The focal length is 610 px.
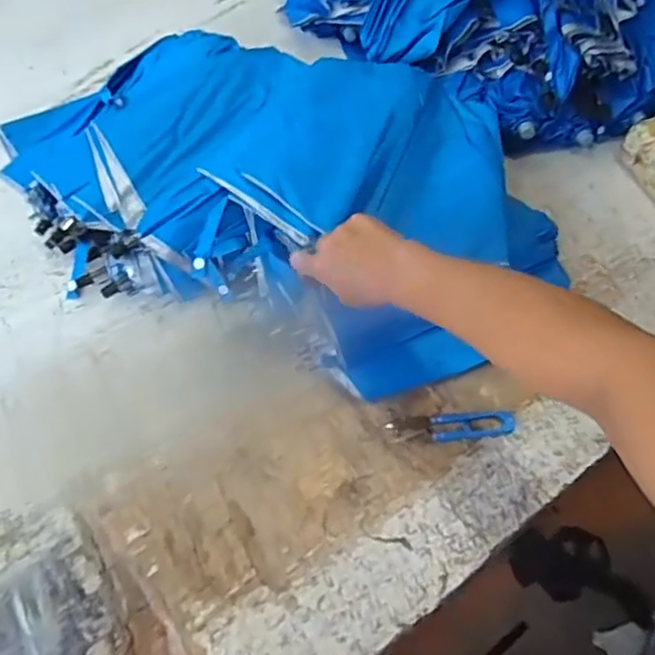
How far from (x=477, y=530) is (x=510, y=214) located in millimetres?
316

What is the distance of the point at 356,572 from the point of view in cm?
56.0

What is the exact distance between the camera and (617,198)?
70.9 centimetres

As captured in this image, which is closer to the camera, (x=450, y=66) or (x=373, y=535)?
(x=373, y=535)

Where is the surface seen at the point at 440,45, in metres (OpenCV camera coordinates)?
(0.147, -0.368, 0.749)

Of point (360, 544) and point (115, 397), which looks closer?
point (360, 544)

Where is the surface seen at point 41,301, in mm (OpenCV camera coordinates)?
(-315, -33, 714)

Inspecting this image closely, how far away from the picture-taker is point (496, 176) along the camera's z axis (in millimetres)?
656

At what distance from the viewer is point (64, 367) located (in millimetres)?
675

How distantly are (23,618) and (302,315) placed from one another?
0.339 metres

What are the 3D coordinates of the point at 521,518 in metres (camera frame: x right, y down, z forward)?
(0.173, 0.166, 0.562)

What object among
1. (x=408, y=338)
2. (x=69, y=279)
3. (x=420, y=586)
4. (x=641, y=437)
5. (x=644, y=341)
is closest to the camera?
(x=641, y=437)

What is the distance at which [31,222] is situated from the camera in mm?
758

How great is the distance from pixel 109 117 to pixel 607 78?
60.3 cm

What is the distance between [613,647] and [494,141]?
960mm

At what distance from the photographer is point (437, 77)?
765mm

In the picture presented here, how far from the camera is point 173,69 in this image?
2.404ft

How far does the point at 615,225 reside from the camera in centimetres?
69.6

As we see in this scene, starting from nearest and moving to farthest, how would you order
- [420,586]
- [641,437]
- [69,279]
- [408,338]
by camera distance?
[641,437], [420,586], [408,338], [69,279]

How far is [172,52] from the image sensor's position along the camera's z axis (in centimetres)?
75.1

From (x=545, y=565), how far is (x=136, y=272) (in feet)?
3.180

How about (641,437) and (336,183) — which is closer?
(641,437)

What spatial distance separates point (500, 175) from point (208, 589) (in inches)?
19.36
